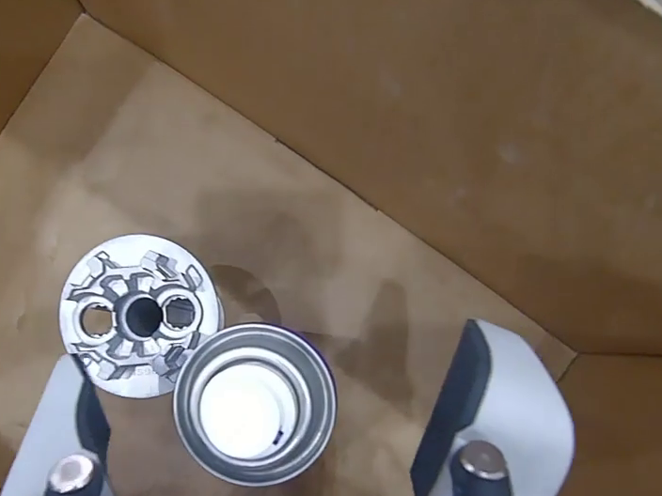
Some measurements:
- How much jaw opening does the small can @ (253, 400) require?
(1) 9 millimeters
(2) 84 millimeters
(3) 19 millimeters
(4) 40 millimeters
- (4) 40 millimeters
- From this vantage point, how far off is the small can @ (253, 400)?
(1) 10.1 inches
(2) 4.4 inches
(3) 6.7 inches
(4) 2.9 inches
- (2) 4.4 inches
